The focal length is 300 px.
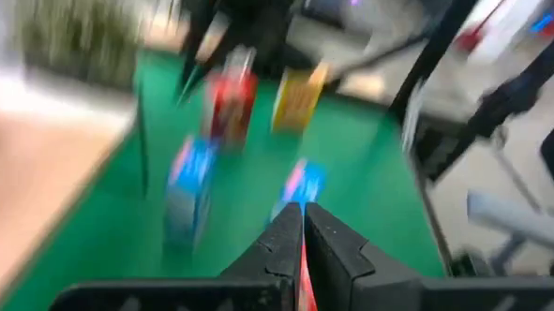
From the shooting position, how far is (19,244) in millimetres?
217

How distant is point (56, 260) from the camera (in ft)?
1.141

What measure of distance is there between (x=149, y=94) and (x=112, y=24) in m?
0.224

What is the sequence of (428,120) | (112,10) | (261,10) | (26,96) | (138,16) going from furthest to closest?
(428,120) → (138,16) → (112,10) → (26,96) → (261,10)

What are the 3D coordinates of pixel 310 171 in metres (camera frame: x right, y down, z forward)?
(0.042, 0.021, 0.381)

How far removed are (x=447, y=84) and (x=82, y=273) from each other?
11.720ft

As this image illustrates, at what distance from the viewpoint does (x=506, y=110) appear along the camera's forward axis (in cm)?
73.9

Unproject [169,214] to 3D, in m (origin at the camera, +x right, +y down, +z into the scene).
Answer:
(-0.129, 0.071, 0.360)

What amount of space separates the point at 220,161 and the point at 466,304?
1.655 feet

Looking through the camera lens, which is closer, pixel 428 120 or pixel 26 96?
pixel 26 96

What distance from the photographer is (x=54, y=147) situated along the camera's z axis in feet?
0.934

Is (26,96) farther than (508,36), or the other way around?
(508,36)

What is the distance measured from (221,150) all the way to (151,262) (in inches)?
9.08

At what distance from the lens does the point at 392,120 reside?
77.1cm

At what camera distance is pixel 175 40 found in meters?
0.765

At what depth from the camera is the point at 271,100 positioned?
697mm

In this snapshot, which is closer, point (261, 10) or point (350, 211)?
point (261, 10)

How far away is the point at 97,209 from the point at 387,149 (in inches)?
22.17

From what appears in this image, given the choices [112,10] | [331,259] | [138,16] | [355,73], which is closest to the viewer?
[331,259]

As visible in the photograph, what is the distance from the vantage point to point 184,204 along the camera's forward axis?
33.8 centimetres

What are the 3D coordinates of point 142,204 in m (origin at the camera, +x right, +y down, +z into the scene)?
(-0.192, 0.070, 0.428)

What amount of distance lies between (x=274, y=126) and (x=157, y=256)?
341 mm

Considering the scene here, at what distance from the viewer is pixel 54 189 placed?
10.01 inches
